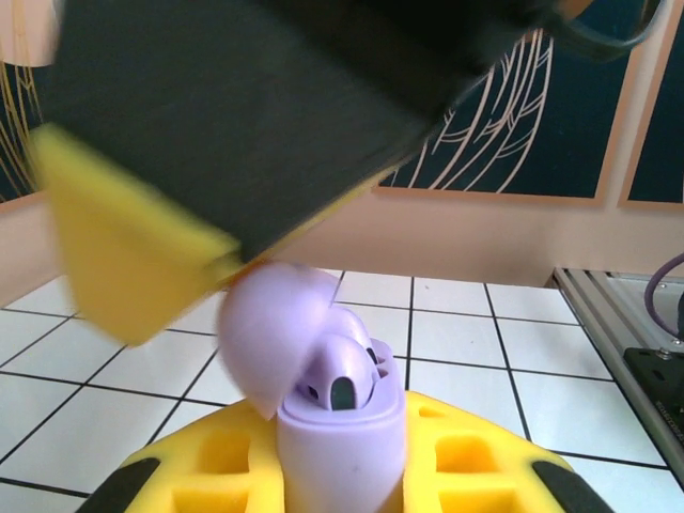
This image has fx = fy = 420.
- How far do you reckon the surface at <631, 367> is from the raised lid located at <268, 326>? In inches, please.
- 18.9 inches
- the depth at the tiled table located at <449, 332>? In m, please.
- 0.481 metres
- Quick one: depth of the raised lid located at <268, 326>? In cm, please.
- 6.3 centimetres
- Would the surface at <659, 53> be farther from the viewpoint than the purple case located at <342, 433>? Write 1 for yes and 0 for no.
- 1
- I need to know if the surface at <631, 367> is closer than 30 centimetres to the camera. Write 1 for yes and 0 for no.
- 0
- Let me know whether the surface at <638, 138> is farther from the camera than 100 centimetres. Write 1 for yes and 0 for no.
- 0
